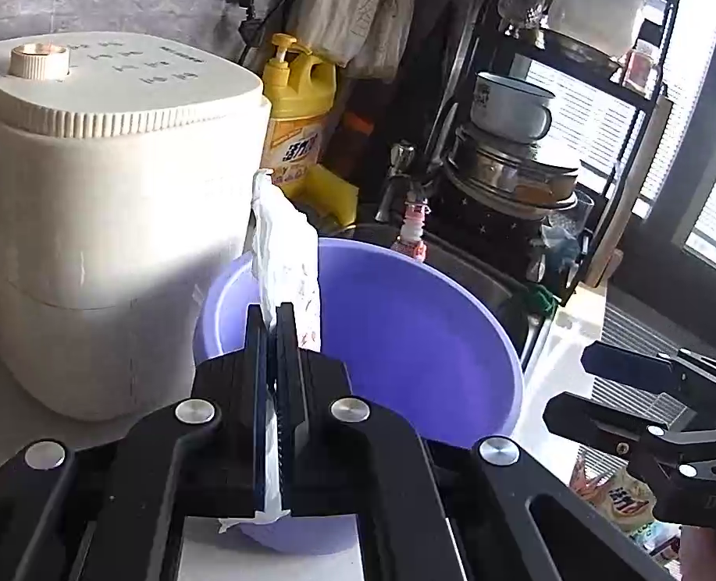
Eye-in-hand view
* **the purple bucket at x=422, y=321 rearward offset from the white paper bag at x=288, y=256:** 202 millimeters
* **measured distance pixel x=58, y=306 to the cream appliance at x=102, y=211:** 71 millimeters
* **nearest pick (the cream appliance at x=102, y=211, pixel x=589, y=3):** the cream appliance at x=102, y=211
* **estimated 3D distance, the purple bucket at x=422, y=321 to the white paper bag at x=288, y=256:** 216 millimeters
* **pixel x=2, y=421 or pixel x=58, y=306 in front:** pixel x=58, y=306
